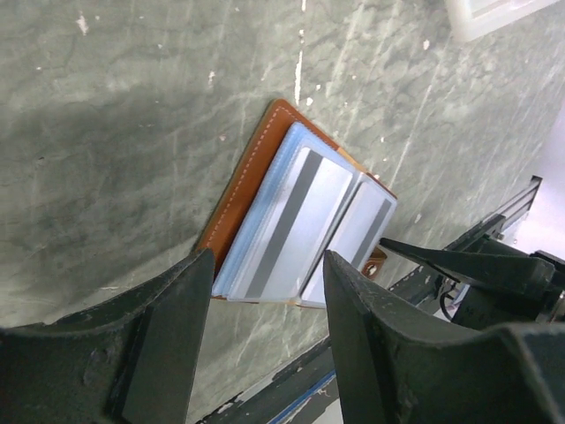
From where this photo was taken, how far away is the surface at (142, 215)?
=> The camera is 14.1 cm from the surface at (142, 215).
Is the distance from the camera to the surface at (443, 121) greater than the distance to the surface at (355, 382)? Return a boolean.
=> True
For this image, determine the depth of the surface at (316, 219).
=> About 20.2 cm from the camera.
